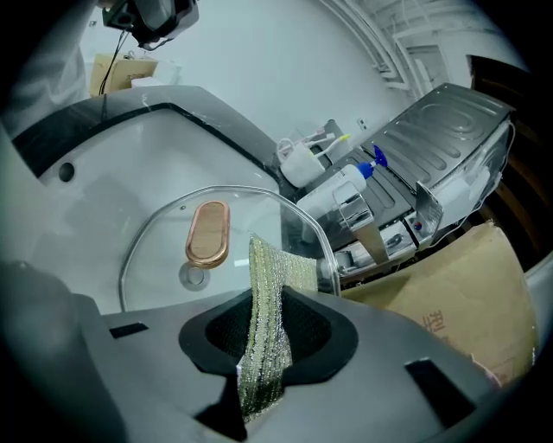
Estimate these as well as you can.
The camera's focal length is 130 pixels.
In this photo, of the scouring cloth located at (271,278) and pixel (333,118), the one closer to the camera is the scouring cloth located at (271,278).
In this photo, of pixel (254,285) and pixel (323,170), the one closer to the camera is pixel (254,285).
In this photo, of pixel (212,255) and pixel (387,177), the one closer to the camera is pixel (212,255).
The distance from the camera to pixel (270,259) is 4.3 inches.
Pixel (257,317) sits 3.5 inches from the camera.
As the crow flies, pixel (254,285) to the scouring cloth located at (271,278) is 0.6 inches.
